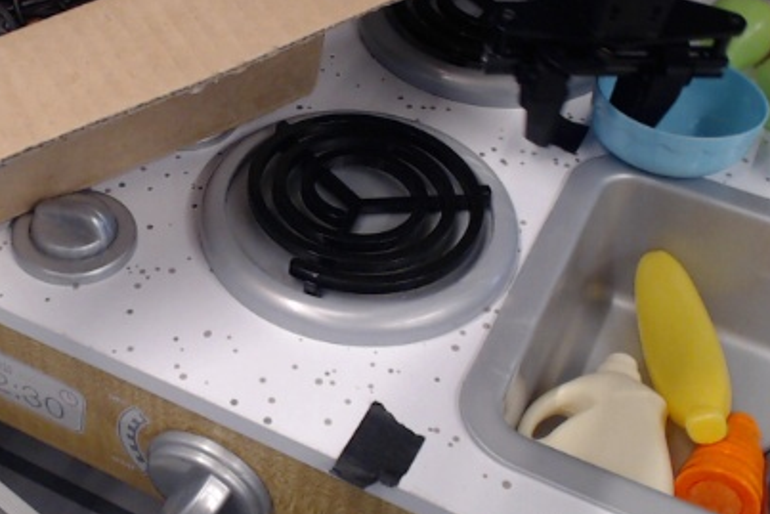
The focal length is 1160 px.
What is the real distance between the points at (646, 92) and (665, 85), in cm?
1.1
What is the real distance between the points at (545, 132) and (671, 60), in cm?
6.0
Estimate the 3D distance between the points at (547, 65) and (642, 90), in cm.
5.3
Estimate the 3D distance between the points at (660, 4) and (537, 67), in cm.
5.3
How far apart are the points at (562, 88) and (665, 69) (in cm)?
4.3
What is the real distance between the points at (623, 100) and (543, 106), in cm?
5.2
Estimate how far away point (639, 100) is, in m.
0.510
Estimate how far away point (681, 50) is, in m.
0.488
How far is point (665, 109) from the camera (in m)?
0.504
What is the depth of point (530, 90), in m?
0.497
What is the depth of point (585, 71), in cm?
49.8
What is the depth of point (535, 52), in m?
0.488
